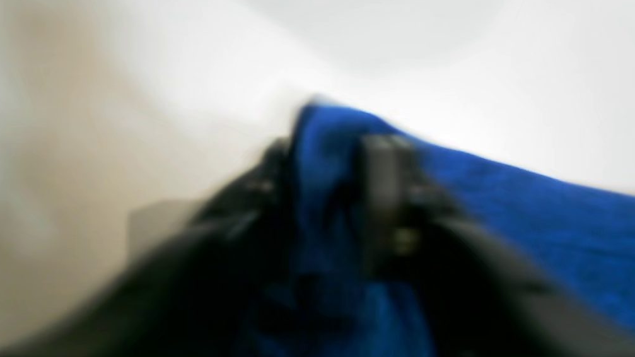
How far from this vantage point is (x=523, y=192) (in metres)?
0.10

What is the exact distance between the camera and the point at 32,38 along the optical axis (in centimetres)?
13.1

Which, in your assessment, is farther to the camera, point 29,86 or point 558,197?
point 29,86

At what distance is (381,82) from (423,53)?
1.7cm

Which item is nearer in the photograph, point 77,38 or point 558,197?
point 558,197

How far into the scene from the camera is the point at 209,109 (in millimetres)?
118

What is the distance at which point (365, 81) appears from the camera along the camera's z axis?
0.11m

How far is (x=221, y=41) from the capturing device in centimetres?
11.9

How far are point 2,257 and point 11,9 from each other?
0.303 ft

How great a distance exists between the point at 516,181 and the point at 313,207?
0.204ft

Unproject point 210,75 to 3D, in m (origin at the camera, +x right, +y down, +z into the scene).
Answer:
(-0.036, -0.035, 0.119)

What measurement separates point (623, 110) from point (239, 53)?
125mm

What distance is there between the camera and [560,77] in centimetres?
10.5

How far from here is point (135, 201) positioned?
0.12 m

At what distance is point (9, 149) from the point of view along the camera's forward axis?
0.13 m

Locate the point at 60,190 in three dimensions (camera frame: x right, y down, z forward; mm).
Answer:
(-88, 4, 122)

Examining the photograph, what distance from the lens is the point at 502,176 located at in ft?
0.33

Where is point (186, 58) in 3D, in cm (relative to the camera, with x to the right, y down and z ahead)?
(-4.5, -4.2, 12.0)

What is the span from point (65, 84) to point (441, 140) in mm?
133
